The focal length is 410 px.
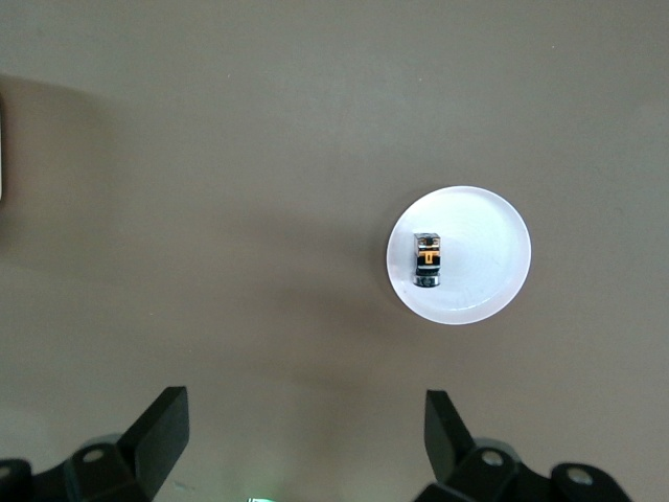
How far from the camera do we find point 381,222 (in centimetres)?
54.0

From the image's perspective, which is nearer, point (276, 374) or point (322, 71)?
point (322, 71)

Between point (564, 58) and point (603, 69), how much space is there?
1.90 inches

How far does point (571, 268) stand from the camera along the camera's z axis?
536mm

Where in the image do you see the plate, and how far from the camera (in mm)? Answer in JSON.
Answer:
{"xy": [491, 231], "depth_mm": 524}

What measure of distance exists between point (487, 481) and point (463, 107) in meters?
0.484

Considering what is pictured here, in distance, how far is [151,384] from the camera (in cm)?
61.8

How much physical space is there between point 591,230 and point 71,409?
0.812 m

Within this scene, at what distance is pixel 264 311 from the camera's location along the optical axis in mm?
579

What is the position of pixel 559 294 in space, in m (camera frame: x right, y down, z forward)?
(0.302, 0.057, 0.545)

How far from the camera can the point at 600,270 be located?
0.534 metres

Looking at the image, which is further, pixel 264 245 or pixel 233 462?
pixel 233 462

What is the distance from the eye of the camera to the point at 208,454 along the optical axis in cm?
64.0

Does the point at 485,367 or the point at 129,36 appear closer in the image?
the point at 129,36

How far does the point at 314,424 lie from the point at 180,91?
0.508 m

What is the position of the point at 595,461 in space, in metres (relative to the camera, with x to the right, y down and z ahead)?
(0.385, 0.312, 0.597)

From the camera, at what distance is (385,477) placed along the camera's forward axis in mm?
628

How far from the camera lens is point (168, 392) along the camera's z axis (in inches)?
5.60
